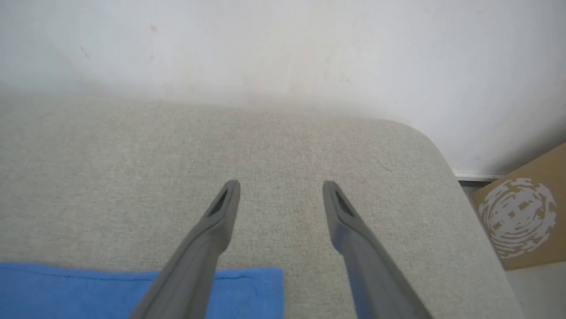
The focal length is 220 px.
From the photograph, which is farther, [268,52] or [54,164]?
[268,52]

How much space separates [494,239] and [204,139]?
33.62 inches

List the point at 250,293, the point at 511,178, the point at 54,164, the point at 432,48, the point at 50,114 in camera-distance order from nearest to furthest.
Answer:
the point at 250,293 → the point at 54,164 → the point at 50,114 → the point at 432,48 → the point at 511,178

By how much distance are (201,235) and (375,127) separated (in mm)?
318

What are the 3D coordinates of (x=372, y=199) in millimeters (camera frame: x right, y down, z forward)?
(100, 26, 242)

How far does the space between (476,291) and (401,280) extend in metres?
0.232

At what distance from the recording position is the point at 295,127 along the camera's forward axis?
0.967ft

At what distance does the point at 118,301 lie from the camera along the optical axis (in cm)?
14.9

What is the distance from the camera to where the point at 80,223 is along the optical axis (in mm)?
176

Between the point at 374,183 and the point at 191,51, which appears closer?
the point at 374,183

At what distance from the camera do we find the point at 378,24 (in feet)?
1.016

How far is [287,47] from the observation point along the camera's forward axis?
0.336 m

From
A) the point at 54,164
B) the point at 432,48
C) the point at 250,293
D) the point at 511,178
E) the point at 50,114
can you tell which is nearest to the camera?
the point at 250,293

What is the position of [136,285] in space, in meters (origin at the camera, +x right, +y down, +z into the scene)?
(-0.108, 0.080, 0.156)

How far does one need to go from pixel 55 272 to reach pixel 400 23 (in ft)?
1.554

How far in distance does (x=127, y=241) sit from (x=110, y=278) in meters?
0.028

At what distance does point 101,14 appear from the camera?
0.956ft

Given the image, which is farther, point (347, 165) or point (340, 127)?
point (340, 127)

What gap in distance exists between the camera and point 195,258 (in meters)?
0.068

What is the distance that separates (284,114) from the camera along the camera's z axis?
310 millimetres

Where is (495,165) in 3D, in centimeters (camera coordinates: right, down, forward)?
(61.6, -3.2, 61.3)

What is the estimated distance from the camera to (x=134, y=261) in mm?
167

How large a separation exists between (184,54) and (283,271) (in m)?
0.355
